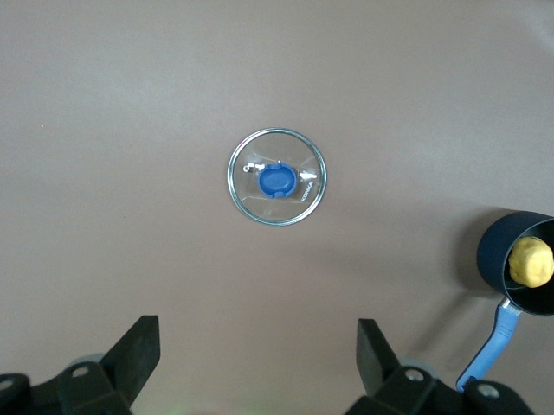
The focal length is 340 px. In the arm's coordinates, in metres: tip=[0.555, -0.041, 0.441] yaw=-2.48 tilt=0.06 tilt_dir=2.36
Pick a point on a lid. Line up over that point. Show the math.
Lid: pixel (278, 177)
Where the gripper would land: (272, 210)
Error right in the image ≈ 0.012 m
Error up in the image ≈ 0.062 m
Image right, in the arm's axes = (cos(yaw), sin(yaw)) = (cos(-2.48), sin(-2.48)) = (-0.789, -0.614)
Image up, in the arm's axes = (-sin(yaw), cos(yaw)) = (0.614, -0.789)
Move = error right × image right + error up × image up = 0.012 × (-0.789, -0.614) + 0.062 × (0.614, -0.789) = (0.029, -0.056) m
Goal = tip + move = (0.555, -0.041) + (0.029, -0.056) = (0.584, -0.097) m
Distance to move = √(0.029² + (-0.056)²) = 0.063 m
Lined up to begin with (within 0.02 m)? 0.063 ≥ 0.02, so no
